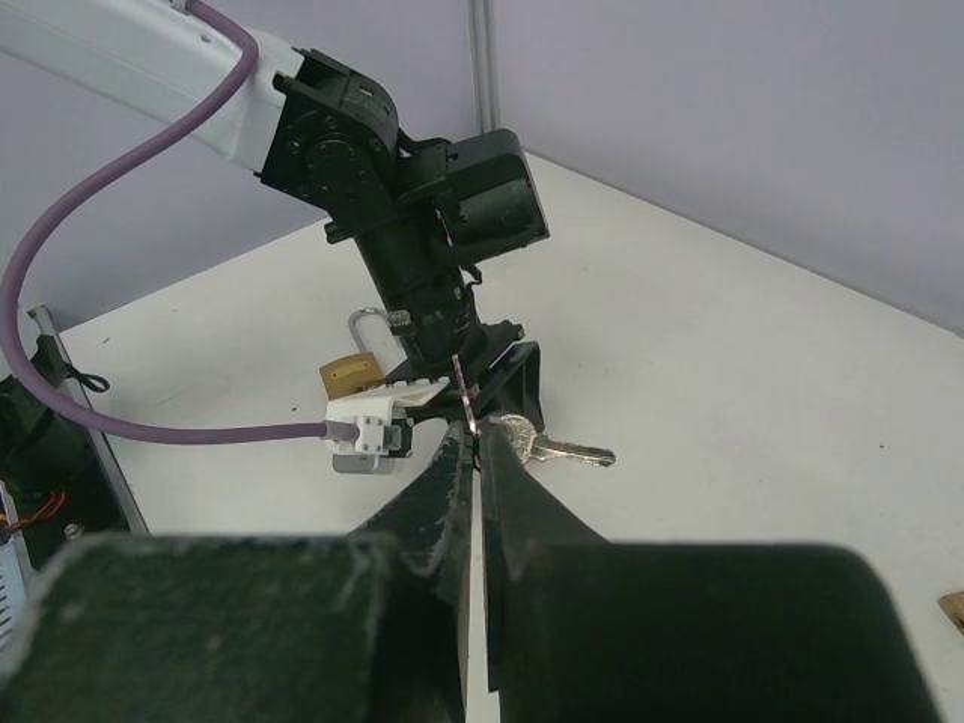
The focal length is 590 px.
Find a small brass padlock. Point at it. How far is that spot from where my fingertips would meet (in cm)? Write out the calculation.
Where the fingertips would meet: pixel (478, 435), depth ≈ 14.9 cm
Small brass padlock: pixel (350, 375), depth ≈ 57.3 cm
Forward = object depth - fingertip depth = 57.3 - 14.9 = 42.4 cm
Right of the fingertips ≈ -13.0 cm
Down from the fingertips ≈ -0.8 cm
Distance = √(forward² + right² + down²) = √(42.4² + (-13.0)² + (-0.8)²) = 44.4 cm
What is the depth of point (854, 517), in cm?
44.7
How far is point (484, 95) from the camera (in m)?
0.987
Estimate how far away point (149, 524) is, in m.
0.486
